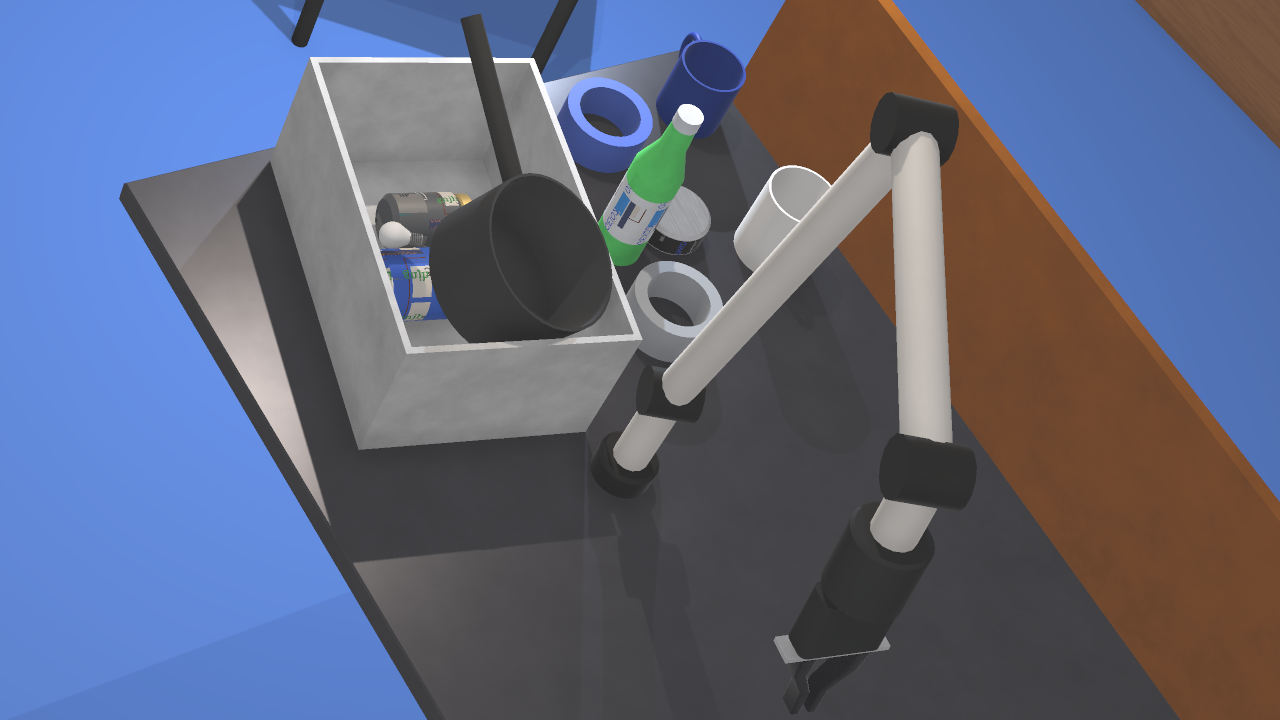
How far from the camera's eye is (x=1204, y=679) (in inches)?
109.14

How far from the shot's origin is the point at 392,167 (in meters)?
2.662

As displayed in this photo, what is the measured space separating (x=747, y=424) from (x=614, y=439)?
19.5 cm

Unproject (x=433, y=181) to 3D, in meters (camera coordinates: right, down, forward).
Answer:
(-0.232, -0.201, 2.672)

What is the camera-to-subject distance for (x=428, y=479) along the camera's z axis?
2432mm

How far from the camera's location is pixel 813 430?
8.750 ft

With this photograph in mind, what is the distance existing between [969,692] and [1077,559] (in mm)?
414

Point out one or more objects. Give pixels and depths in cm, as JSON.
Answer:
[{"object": "bottle", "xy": [648, 188], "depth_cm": 260.4}, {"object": "can", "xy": [682, 224], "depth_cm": 273.1}]

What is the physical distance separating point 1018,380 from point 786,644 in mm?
1047

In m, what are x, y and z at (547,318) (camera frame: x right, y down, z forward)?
(-0.097, -0.044, 2.501)

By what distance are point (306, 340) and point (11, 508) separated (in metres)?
0.939

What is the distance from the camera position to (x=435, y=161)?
8.830 feet

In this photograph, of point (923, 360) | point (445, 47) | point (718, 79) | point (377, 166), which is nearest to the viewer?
point (923, 360)

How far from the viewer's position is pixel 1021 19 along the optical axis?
15.449ft

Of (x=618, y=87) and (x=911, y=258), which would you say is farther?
(x=618, y=87)

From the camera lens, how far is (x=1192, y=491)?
8.892 feet

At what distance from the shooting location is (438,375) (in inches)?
92.51

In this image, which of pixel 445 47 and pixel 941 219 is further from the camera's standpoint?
pixel 445 47
